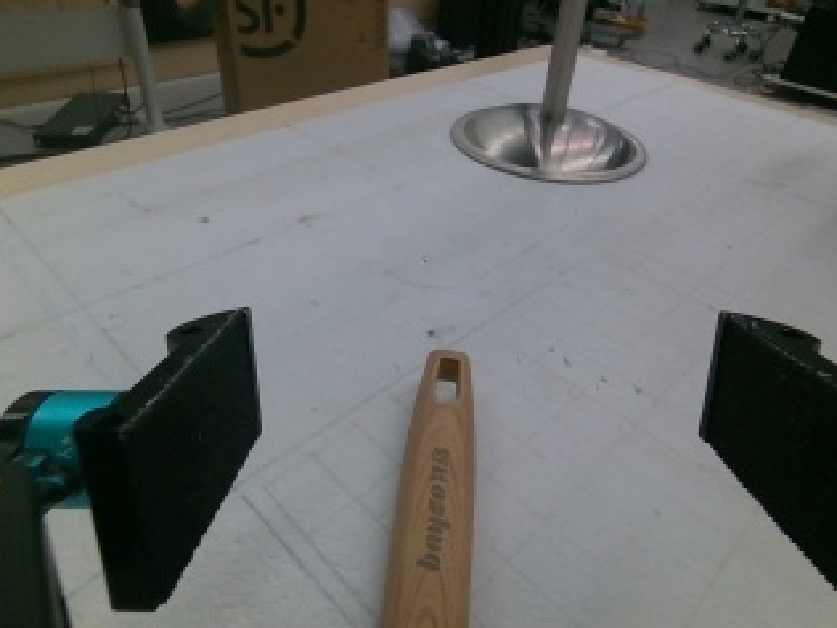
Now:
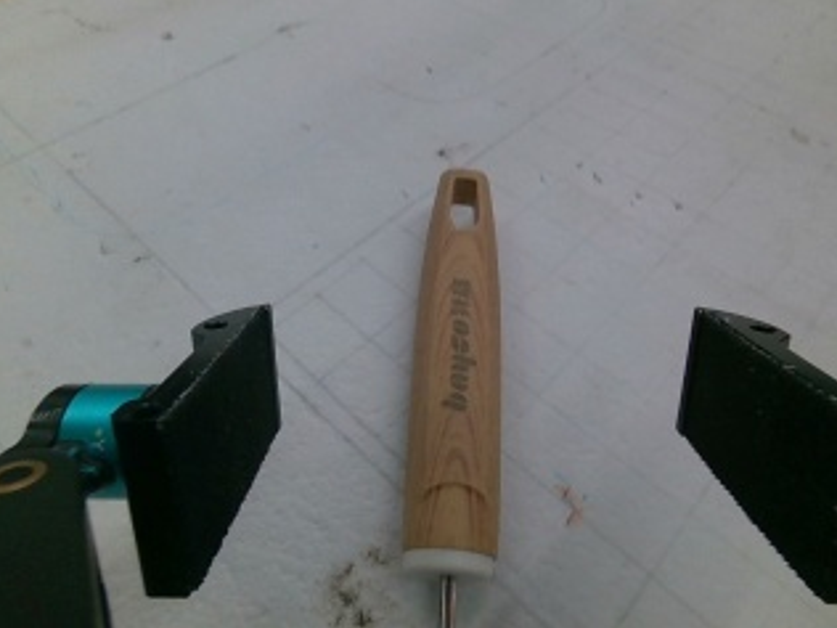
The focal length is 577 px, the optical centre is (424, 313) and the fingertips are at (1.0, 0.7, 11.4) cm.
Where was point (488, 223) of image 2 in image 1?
[468, 399]
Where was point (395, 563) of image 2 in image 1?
out of view
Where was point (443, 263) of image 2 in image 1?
[426, 432]
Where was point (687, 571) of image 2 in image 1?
out of view
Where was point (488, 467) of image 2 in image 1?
out of view
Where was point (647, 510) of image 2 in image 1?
out of view
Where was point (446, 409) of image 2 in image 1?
[420, 568]
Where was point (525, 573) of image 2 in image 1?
out of view
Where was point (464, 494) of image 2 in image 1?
out of view
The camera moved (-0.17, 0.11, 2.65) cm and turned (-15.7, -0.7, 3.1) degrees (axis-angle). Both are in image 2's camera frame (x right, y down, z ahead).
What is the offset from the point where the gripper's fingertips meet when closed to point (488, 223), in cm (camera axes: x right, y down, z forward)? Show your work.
Match in image 1: (468, 399)
Lens distortion: small
Without the rotation = (468, 399) rotated by (15.7, 0.7, -3.1) degrees = (475, 237)
Disparity in y = 237 - 223 = 14 px
Pixels from centre = 237 - 313 = -76 px
Depth = (focal length * move down - pixels from centre * move ahead) / disparity = (577 * 0.11 - (-76) * 2.65) / 14 = (63.47 - (-201.4)) / 14 = 264.87 / 14 = 18.9 cm
Right of the camera = (x - centre x) * depth / focal length = (488 - 424) * 18.9 / 577 = 2.1 cm
Down from the camera = (y - centre y) * depth / focal length = (223 - 313) * 18.9 / 577 = -2.9 cm
Offset = (right, down, depth) - fingertips = (2.1, -2.9, 18.9) - (1.0, 0.7, 11.4) = (1.1, -3.6, 7.5) cm
Between the fingers? no
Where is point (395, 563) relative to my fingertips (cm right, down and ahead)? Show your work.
Match in image 1: out of view, so can't triangulate
Depth: about 13.8 cm
Right of the camera = (x - centre x) * depth / focal length = (395 - 424) * 13.8 / 577 = -0.7 cm
Down from the camera = (y - centre y) * depth / focal length = (563 - 313) * 13.8 / 577 = 6.0 cm
Offset = (right, down, depth) - fingertips = (-0.7, 6.0, 13.8) - (1.0, 0.7, 11.4) = (-1.7, 5.3, 2.4) cm
Between the fingers? no
